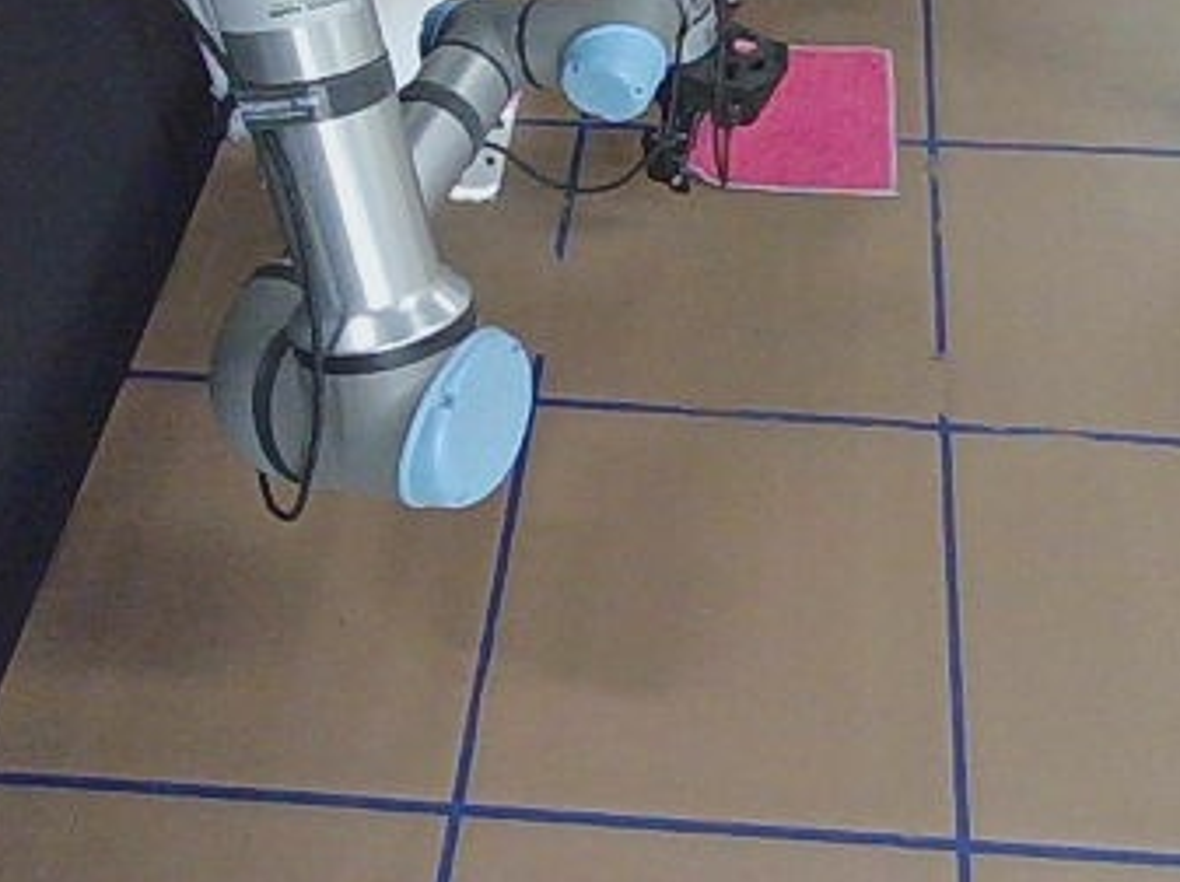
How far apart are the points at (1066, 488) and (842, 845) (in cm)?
40.4
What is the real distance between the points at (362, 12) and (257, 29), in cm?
5.6
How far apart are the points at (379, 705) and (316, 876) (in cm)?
14.4
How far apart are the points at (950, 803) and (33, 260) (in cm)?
98.7
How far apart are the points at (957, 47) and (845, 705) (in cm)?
87.5
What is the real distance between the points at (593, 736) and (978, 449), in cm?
45.3
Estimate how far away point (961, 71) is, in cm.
154.6
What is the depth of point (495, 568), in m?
1.151
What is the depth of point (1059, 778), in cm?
103.7
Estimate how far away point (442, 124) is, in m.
1.015
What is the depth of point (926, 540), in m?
1.167
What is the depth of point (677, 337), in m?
1.304
